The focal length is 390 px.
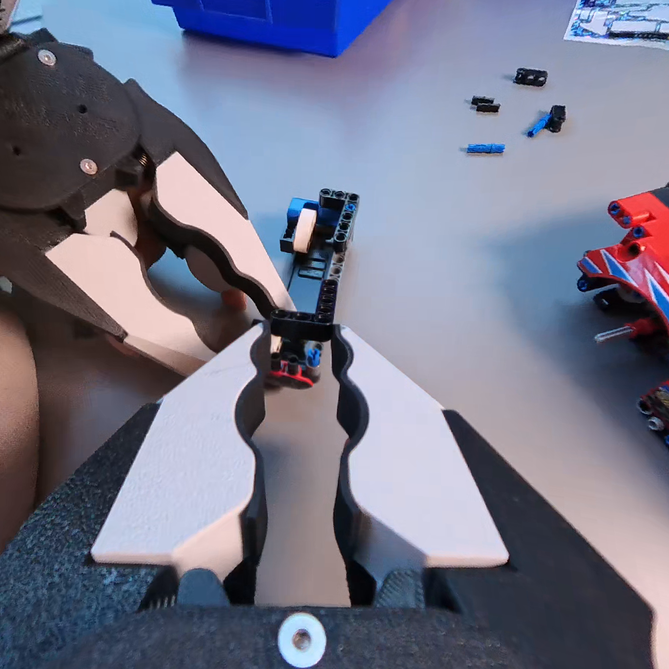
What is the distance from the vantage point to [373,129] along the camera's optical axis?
0.317 m

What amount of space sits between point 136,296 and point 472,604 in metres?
0.149

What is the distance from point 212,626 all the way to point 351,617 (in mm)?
18

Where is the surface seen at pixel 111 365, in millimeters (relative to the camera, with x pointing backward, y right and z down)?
(-207, -125, 18)

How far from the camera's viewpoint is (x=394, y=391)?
0.329ft

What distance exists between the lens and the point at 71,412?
0.631 feet

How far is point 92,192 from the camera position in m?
0.155

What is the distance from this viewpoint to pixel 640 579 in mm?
152

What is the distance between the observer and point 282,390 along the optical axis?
19.7 centimetres

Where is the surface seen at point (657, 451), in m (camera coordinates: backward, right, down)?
(-0.178, 0.138, 0.052)

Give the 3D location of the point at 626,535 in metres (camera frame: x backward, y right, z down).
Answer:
(-0.160, 0.115, 0.081)

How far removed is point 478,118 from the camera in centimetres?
31.8

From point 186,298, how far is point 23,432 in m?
0.107

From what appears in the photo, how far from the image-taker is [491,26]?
1.289ft

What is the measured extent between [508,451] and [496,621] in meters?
0.137

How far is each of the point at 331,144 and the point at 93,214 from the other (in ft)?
0.652

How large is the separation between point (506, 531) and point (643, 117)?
356 millimetres

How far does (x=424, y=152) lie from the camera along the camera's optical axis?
0.979 feet
